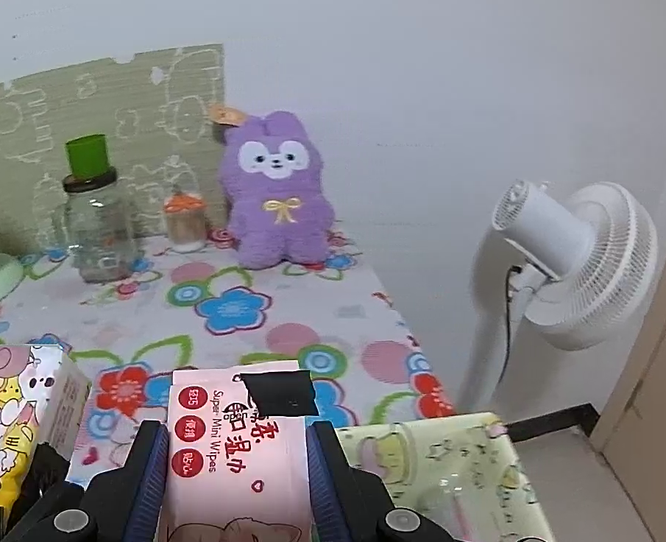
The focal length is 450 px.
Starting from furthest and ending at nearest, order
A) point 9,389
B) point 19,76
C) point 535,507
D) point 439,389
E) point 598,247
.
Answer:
point 598,247 > point 19,76 > point 439,389 > point 535,507 > point 9,389

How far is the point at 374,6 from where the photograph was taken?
0.591m

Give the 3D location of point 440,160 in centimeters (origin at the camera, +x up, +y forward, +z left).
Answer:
(18.4, 73.0, -18.3)

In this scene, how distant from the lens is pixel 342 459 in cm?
9.9

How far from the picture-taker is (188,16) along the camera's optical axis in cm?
53.6

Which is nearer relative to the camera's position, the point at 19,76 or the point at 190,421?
the point at 190,421

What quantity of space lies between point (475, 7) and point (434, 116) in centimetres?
20.6

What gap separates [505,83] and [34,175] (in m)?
0.773

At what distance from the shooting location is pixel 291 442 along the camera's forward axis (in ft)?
0.375

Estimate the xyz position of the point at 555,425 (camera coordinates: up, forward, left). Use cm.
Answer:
(-44.3, 123.6, -71.7)

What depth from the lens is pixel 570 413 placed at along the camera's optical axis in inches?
48.18

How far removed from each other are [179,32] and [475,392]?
3.108ft

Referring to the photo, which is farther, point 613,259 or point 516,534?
point 613,259

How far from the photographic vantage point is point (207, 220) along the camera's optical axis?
67.6 cm

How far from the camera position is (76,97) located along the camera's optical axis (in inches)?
21.26

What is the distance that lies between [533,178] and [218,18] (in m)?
0.602

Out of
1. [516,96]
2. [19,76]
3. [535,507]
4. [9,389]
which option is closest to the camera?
[9,389]

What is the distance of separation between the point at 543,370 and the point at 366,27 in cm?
90.8

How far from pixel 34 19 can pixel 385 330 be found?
0.621m

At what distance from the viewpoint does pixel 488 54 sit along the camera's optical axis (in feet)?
2.179

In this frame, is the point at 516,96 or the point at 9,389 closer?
the point at 9,389

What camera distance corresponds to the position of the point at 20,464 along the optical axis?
9.1 centimetres

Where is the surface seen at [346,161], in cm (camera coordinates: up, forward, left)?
(16.9, 69.3, -2.6)
